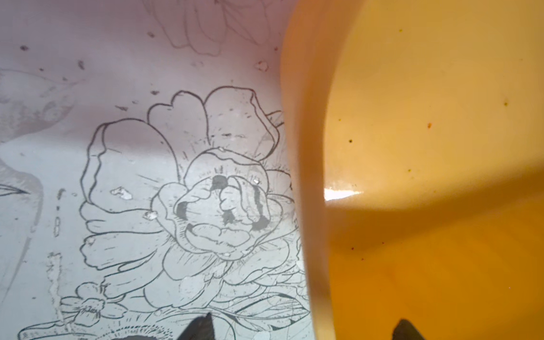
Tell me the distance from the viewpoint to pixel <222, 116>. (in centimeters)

12.7

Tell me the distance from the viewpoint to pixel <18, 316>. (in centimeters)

14.7

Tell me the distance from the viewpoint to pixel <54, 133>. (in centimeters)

11.8

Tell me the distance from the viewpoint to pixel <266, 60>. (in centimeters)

12.1

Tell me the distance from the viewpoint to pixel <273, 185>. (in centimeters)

14.5

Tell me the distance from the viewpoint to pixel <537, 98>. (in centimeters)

15.2

